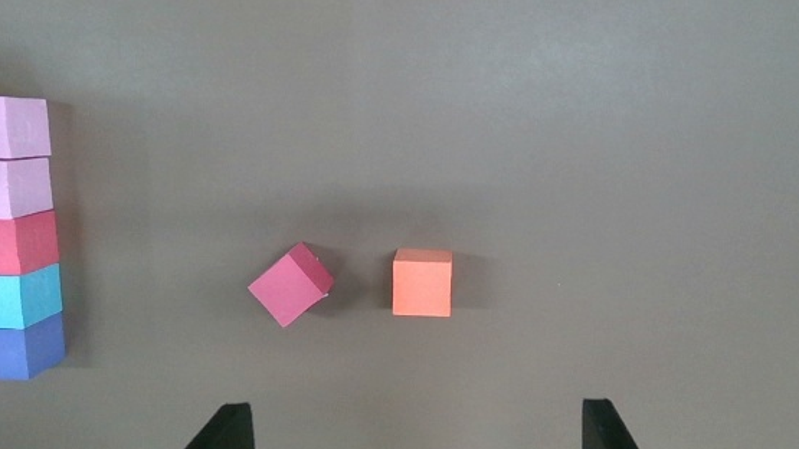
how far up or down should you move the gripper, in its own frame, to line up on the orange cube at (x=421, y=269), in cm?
You'd move 5.4 cm down.
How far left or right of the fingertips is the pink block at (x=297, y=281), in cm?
Maybe 15.1 cm left.
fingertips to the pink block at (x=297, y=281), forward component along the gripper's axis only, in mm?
418 mm along the approach axis.
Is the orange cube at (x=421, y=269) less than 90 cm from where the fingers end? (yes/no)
yes
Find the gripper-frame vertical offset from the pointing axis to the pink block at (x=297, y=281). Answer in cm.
Shift 6.6 cm down.
